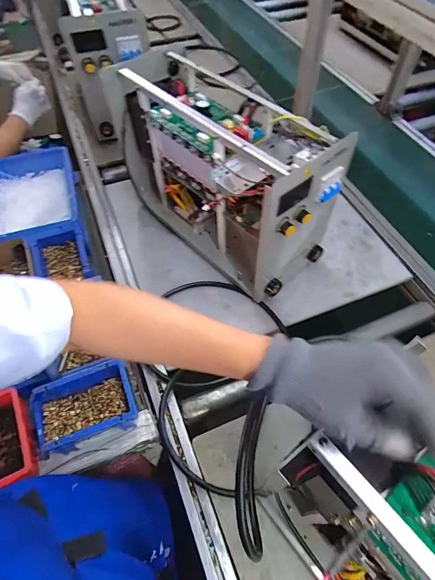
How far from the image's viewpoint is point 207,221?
847mm

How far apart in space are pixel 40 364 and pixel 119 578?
0.27 meters

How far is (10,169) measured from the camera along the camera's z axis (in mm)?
908

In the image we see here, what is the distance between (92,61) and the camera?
93.3 cm

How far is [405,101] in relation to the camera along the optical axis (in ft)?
3.86

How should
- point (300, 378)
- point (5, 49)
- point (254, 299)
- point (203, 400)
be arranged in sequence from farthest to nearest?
1. point (5, 49)
2. point (254, 299)
3. point (203, 400)
4. point (300, 378)

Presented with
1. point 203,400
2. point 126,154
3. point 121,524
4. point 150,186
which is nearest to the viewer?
point 121,524

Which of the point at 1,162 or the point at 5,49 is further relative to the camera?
the point at 5,49

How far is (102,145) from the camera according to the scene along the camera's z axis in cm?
109.1

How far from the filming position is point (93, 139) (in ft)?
3.65

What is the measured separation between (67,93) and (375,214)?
1137 mm

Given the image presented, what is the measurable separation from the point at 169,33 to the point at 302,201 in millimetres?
1393

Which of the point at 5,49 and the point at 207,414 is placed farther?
the point at 5,49

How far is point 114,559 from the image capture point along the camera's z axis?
379 millimetres

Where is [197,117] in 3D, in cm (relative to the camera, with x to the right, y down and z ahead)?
(-3.3, -28.5, 57.8)

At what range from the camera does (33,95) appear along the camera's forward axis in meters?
1.05

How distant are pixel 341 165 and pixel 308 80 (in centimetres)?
57.7

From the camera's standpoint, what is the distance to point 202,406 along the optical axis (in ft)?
2.06

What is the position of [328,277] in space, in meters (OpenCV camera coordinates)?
(0.252, -0.028, 0.758)

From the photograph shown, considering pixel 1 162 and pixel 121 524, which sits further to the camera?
pixel 1 162

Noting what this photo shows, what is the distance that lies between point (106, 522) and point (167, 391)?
0.23m

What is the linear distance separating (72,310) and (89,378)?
300 millimetres

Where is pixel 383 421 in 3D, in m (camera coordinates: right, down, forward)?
(0.121, 0.096, 0.238)
